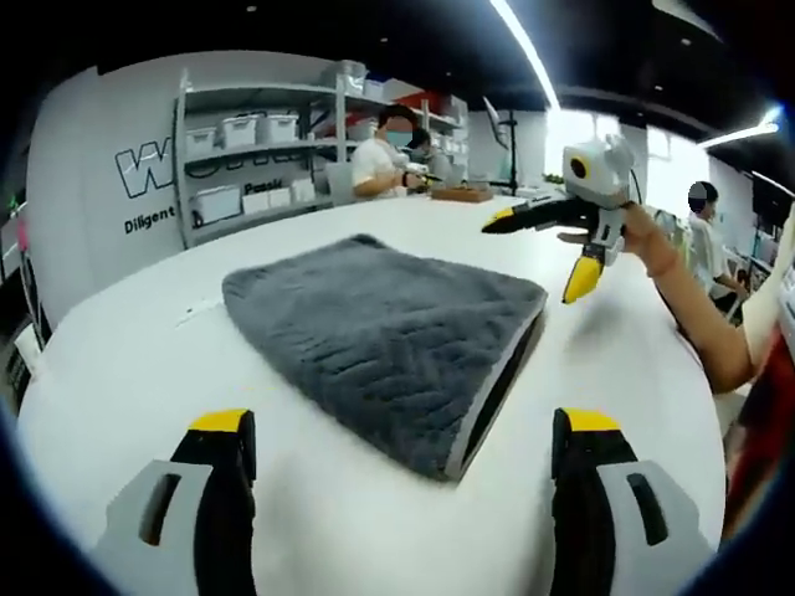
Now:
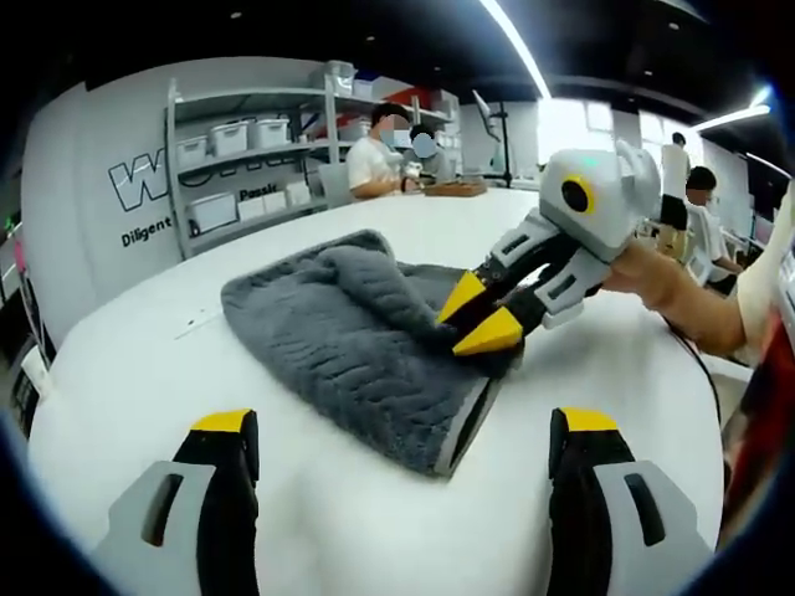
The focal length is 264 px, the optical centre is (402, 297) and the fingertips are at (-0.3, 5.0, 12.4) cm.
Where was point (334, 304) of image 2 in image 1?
[340, 296]
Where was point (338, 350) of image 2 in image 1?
[344, 343]
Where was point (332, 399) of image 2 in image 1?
[337, 394]
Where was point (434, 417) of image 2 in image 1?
[444, 418]
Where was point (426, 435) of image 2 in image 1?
[436, 436]
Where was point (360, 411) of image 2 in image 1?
[367, 409]
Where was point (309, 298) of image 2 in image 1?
[315, 290]
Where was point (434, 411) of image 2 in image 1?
[444, 412]
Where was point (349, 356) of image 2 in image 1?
[356, 350]
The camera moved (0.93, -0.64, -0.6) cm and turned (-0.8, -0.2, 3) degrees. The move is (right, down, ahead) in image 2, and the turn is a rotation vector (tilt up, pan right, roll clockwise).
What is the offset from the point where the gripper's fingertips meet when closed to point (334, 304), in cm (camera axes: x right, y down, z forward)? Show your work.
Match in image 1: (340, 296)
Lens distortion: small
With the camera's turn undone = (340, 296) rotated by (0.8, 0.2, -3) degrees = (341, 296)
Disparity in y = 296 - 304 = -8 px, too small to triangulate
Depth by eye ≈ 27.2 cm
Right of the camera = (x - centre x) · depth / focal length = (334 - 402) · 27.2 / 264 = -7.0 cm
Down from the camera = (y - centre y) · depth / focal length = (304 - 297) · 27.2 / 264 = 0.7 cm
Offset = (right, down, depth) - fingertips = (-7.0, 0.7, 27.2) - (-0.3, 5.0, 12.4) = (-6.7, -4.3, 14.8) cm
Between the fingers? no
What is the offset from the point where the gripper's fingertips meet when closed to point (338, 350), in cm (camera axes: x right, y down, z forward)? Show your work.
Match in image 1: (344, 343)
Lens distortion: small
With the camera's turn undone = (344, 343) rotated by (0.8, 0.2, -3) degrees = (347, 342)
Disparity in x = 347 - 338 = 9 px, too small to triangulate
Depth by eye ≈ 19.1 cm
Right of the camera ≈ -4.8 cm
Down from the camera ≈ 4.0 cm
Offset = (right, down, depth) - fingertips = (-4.8, 4.0, 19.1) - (-0.3, 5.0, 12.4) = (-4.5, -1.0, 6.7) cm
Between the fingers? no
